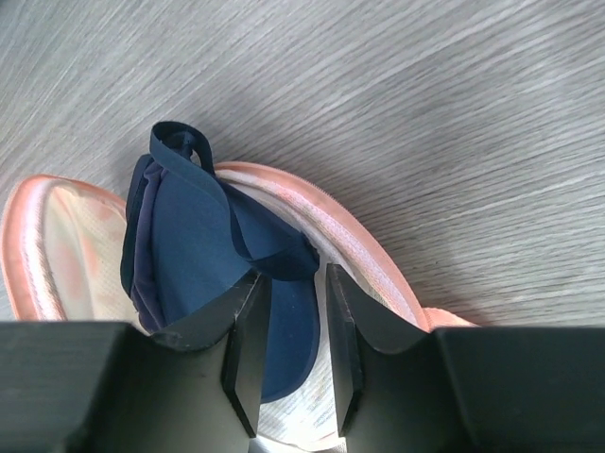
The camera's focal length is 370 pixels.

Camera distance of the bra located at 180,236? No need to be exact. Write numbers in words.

eighteen centimetres

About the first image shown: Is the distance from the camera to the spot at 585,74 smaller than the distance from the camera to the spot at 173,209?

yes

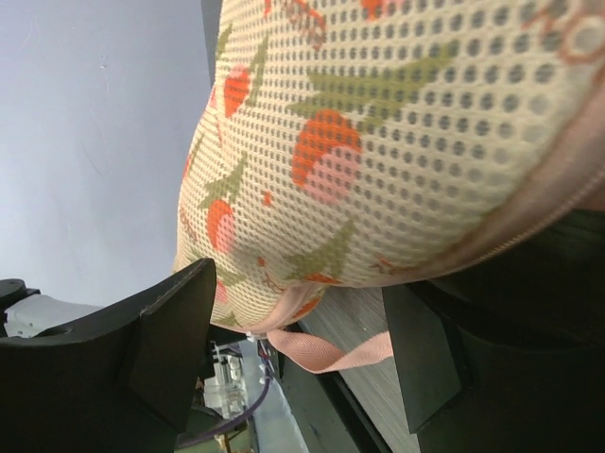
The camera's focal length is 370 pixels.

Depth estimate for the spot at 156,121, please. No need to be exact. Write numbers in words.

sixty-five centimetres

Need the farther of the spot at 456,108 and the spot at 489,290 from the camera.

the spot at 489,290

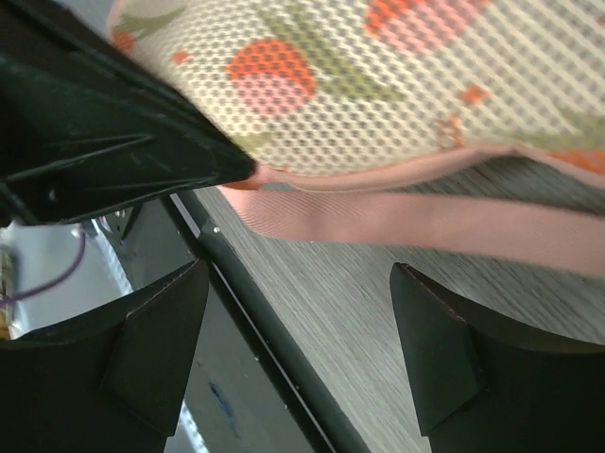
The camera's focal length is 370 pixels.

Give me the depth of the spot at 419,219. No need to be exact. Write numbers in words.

seventeen centimetres

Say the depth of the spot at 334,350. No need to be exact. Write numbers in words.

twenty-two centimetres

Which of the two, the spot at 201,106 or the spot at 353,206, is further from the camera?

the spot at 353,206

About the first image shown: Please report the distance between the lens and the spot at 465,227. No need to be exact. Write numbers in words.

fifteen centimetres

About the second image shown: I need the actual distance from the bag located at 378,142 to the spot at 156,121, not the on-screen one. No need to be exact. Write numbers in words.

sixty-six centimetres

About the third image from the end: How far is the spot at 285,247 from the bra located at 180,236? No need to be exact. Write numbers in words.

seven centimetres

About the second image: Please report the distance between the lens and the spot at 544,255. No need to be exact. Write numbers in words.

ten centimetres

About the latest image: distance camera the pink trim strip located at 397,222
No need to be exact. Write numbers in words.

eighteen centimetres

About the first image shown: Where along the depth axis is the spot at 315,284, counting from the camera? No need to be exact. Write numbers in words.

sixteen centimetres

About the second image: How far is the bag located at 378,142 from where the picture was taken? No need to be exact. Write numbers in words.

eight centimetres

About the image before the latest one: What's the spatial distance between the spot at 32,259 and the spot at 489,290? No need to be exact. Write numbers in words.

seventy-six centimetres

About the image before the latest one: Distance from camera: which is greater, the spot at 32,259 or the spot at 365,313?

the spot at 32,259

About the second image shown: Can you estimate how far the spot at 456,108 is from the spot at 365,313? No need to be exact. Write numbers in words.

sixteen centimetres

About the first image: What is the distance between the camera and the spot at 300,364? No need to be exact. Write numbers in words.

seventeen centimetres

